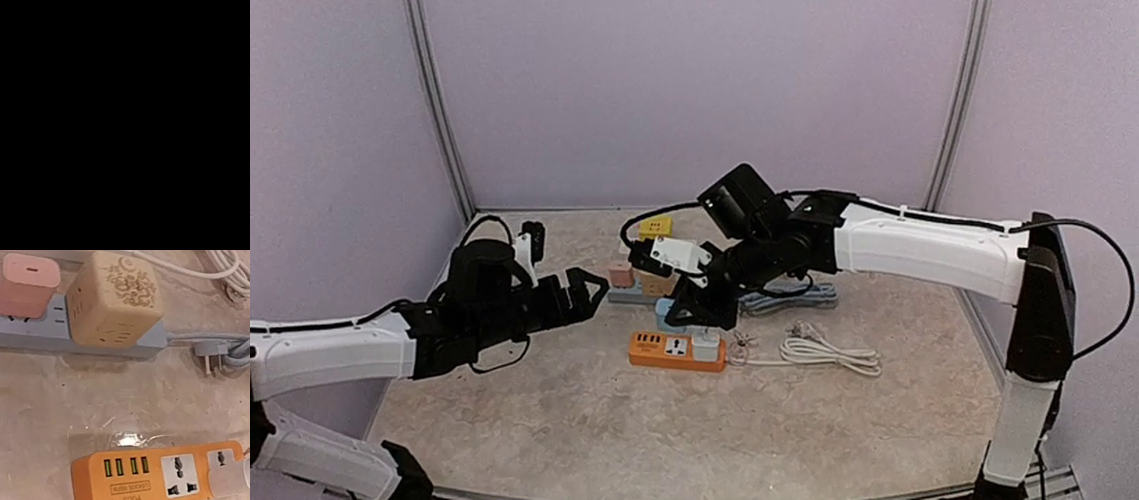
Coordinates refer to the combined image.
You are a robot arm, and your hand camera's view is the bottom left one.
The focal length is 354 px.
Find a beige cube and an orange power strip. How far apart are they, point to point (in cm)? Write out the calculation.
Beige cube: pixel (114, 296), depth ≈ 24.8 cm
Orange power strip: pixel (154, 476), depth ≈ 25.2 cm
Offset in the image plane ≈ 13.7 cm
Depth offset = 25.2 - 24.8 = 0.4 cm
Total distance = sqrt(offset in the image plane^2 + depth offset^2) = sqrt(13.7^2 + 0.4^2) = 13.7 cm
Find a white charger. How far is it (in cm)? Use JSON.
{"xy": [249, 473], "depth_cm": 24.6}
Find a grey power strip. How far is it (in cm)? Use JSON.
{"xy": [24, 333], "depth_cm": 26.4}
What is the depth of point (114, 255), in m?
0.269
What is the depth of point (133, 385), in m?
0.326
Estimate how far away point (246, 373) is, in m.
0.424
